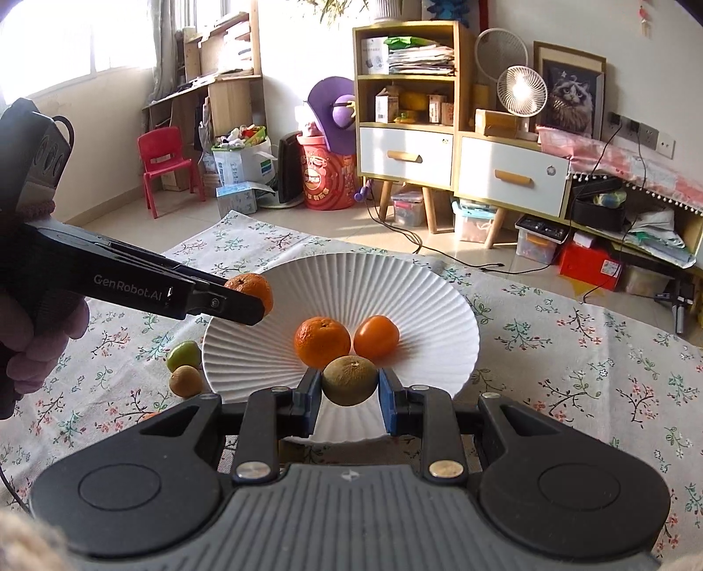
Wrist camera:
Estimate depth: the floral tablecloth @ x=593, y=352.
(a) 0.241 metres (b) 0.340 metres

(a) 0.241 metres

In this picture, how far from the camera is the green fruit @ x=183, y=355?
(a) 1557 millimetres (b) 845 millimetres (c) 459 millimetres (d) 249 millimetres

(d) 249 millimetres

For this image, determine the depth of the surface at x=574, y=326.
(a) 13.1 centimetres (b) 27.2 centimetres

(b) 27.2 centimetres

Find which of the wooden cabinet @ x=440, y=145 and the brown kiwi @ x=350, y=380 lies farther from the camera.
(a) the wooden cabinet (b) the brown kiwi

(a) the wooden cabinet

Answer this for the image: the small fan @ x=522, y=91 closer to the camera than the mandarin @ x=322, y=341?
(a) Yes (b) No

(b) No

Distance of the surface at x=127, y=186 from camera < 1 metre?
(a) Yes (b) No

(b) No

